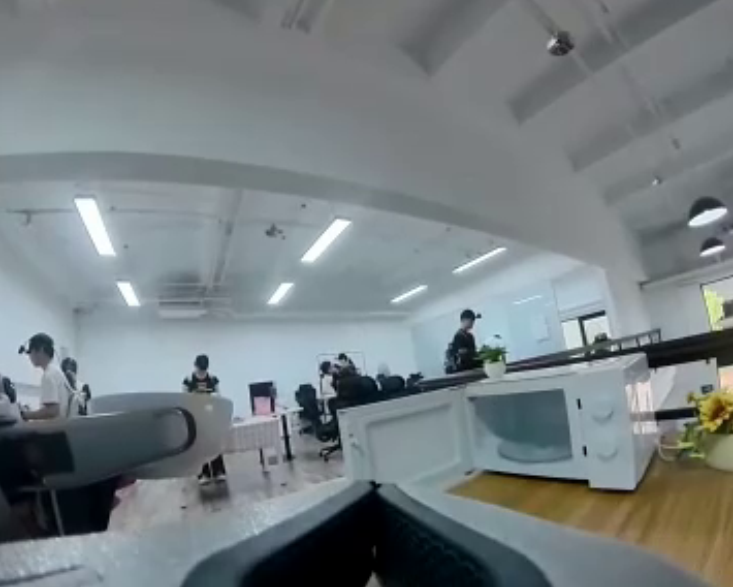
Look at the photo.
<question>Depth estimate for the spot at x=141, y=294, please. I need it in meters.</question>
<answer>About 5.24 metres</answer>
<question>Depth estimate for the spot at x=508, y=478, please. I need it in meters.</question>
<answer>About 0.67 metres</answer>
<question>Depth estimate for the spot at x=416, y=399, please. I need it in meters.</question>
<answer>About 0.74 metres</answer>
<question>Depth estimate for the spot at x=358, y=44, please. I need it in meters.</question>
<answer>About 2.22 metres</answer>
